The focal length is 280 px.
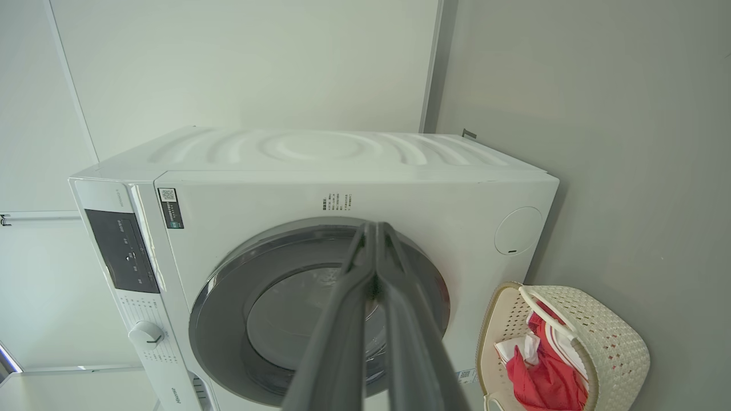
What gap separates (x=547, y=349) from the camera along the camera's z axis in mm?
460

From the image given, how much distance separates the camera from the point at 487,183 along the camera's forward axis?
0.449 m

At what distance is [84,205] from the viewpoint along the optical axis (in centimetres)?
37.5

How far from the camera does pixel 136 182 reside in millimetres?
371

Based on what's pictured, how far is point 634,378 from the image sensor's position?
346mm

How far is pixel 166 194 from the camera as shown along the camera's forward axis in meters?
0.383

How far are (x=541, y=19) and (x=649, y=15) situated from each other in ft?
0.835

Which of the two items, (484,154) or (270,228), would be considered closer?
(270,228)

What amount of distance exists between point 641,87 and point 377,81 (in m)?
0.670

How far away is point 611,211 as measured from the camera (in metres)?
0.434

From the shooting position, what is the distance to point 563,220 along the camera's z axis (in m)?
0.521

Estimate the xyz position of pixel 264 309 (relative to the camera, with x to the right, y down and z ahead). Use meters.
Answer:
(-0.186, 0.154, 0.514)

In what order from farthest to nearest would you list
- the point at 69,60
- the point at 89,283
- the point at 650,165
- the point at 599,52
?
the point at 89,283 → the point at 69,60 → the point at 599,52 → the point at 650,165

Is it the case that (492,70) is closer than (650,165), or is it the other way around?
(650,165)

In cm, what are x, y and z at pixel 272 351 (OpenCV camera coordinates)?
(-19.3, 26.4, 58.1)

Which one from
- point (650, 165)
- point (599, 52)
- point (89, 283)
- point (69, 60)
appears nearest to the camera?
point (650, 165)

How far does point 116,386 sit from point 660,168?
6.228 feet

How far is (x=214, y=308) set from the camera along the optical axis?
438 millimetres

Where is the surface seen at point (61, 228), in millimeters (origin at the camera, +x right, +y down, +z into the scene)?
(-1046, 8, 922)

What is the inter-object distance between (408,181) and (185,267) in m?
0.373

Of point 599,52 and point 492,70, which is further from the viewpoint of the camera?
point 492,70

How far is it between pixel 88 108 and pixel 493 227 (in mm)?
1154

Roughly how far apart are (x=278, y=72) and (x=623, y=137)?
2.783 feet
